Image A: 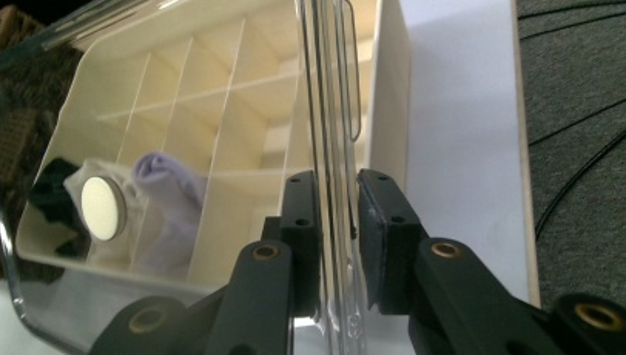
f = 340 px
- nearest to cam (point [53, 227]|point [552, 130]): point [53, 227]
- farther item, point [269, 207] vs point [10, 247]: point [10, 247]
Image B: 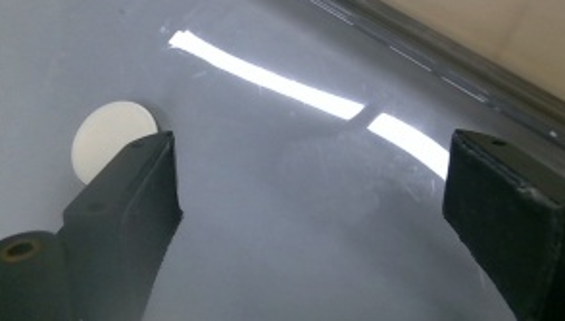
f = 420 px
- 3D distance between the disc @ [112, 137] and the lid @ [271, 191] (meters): 0.065
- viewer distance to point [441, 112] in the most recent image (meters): 0.140
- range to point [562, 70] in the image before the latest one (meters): 0.759
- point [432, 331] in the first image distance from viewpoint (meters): 0.065
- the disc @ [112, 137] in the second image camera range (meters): 0.156
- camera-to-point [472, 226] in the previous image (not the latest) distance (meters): 0.175
